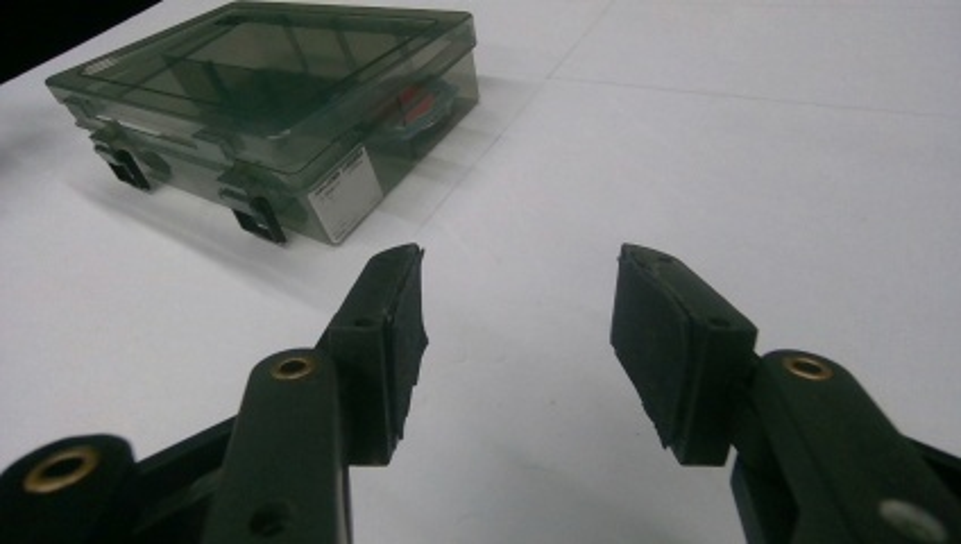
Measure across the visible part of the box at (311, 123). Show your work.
Physical span: about 20.1 cm
Edge pixels: (72, 113), (448, 130)
Span in the image = sqrt((448 - 72)^2 + (130 - 113)^2) = 376 px
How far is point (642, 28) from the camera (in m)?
0.301
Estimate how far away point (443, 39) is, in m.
0.231
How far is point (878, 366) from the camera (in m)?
0.143
